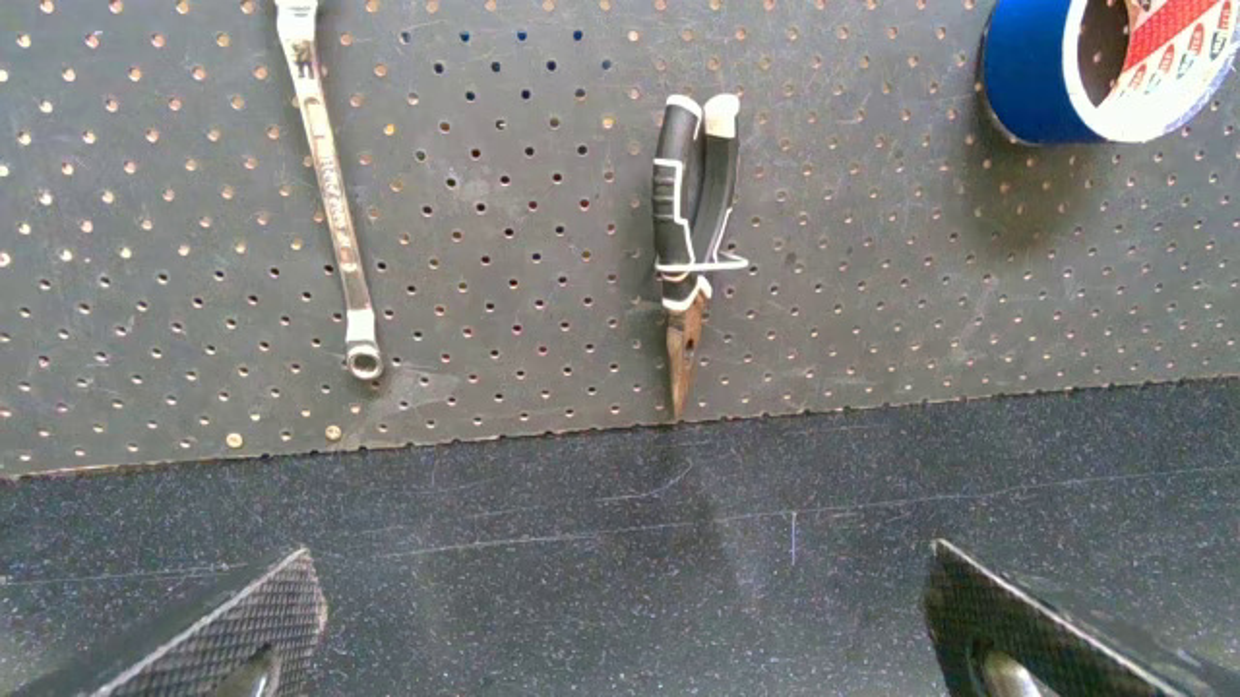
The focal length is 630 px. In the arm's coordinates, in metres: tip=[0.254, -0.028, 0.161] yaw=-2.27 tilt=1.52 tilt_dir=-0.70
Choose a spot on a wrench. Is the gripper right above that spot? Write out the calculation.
Wrench: at (332, 184)
Going straight down, the gripper lands: below the picture
Offset right in the picture ≈ -0.142 m
Offset up in the picture ≈ 0.214 m
Picture right, in the arm's axes = (cos(yaw), sin(yaw)) = (cos(-2.27), sin(-2.27)) = (-0.644, -0.765)
Picture up, in the arm's axes = (-sin(yaw), cos(yaw)) = (0.765, -0.644)
Move = offset right * picture right + offset up * picture up = -0.142 * (-0.644, -0.765) + 0.214 * (0.765, -0.644) = (0.255, -0.029) m
New position = tip + move = (0.254, -0.028) + (0.255, -0.029) = (0.509, -0.057) m
Distance to move = sqrt(0.255^2 + (-0.029)^2) = 0.257 m
Lined up (within 0.02 m)? 0.257 >= 0.02, so no
